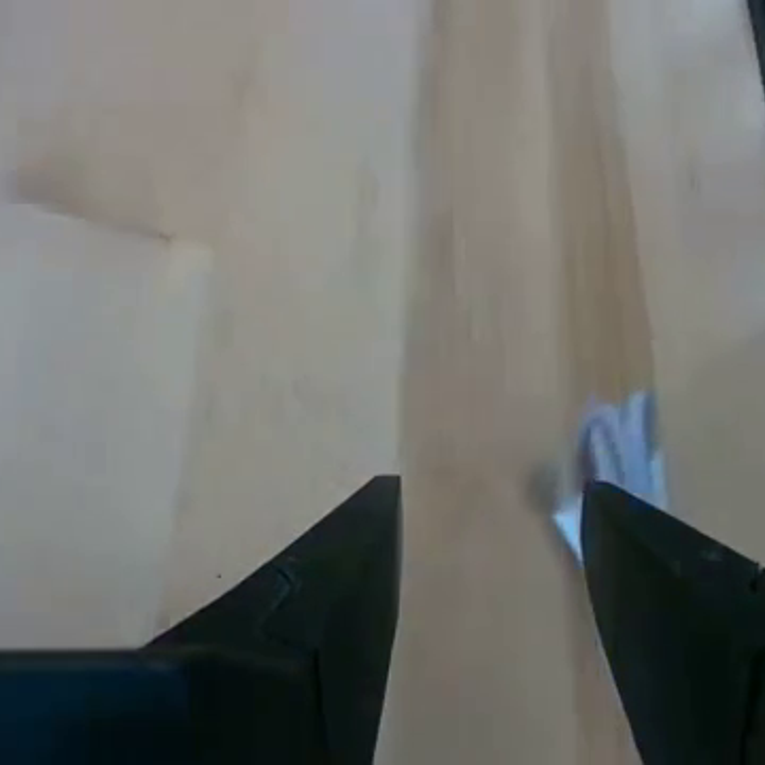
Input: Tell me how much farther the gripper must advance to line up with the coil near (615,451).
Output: About 7.7 centimetres.
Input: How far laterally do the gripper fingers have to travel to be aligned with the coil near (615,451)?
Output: Right by 4.1 centimetres.
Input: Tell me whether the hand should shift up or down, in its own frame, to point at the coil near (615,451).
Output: Down.
